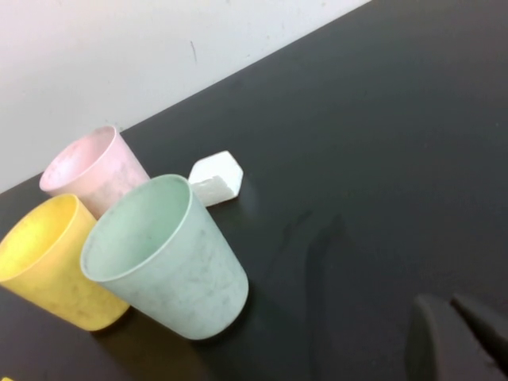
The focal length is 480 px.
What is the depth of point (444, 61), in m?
0.375
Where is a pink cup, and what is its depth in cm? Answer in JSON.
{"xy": [98, 168], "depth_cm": 37.9}
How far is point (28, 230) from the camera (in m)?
0.368
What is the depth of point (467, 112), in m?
0.323
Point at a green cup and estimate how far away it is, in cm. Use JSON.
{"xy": [182, 285], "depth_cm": 26.6}
